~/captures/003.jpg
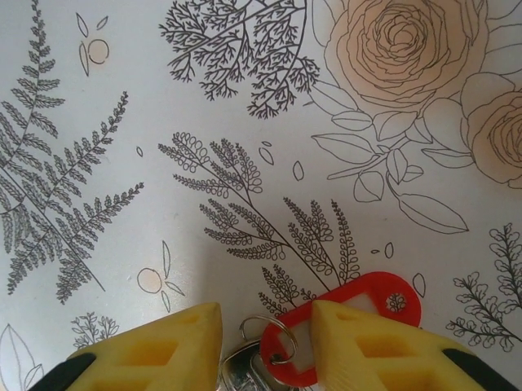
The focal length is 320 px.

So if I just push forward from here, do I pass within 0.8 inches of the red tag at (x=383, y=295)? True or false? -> false
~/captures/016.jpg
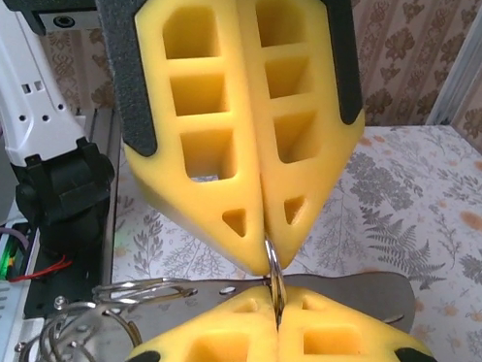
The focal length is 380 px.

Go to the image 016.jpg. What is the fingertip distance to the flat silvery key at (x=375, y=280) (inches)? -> around 17 inches
